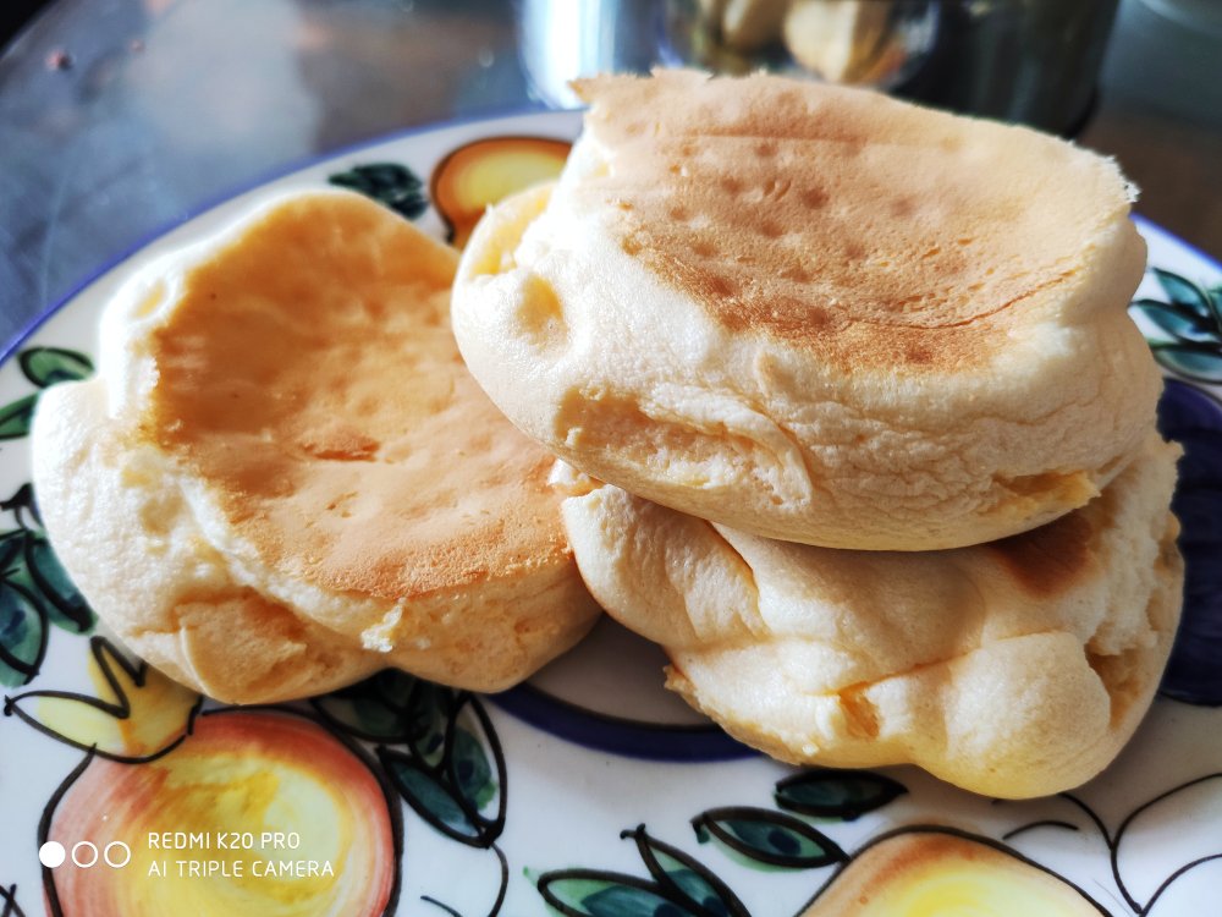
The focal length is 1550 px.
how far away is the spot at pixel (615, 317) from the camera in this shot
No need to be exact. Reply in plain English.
It's about 20 cm away.
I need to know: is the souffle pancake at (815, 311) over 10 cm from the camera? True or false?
True
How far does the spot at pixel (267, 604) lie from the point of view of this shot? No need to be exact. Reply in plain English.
Close to 22 cm.
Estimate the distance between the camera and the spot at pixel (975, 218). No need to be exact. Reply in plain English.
Somewhere near 22 cm.
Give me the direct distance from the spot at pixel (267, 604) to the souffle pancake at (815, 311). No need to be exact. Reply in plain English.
About 9 cm, straight-line.
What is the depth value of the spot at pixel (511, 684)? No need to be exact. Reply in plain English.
23 cm from the camera.
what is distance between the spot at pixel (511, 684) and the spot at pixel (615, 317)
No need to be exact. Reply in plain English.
Just about 6 cm.
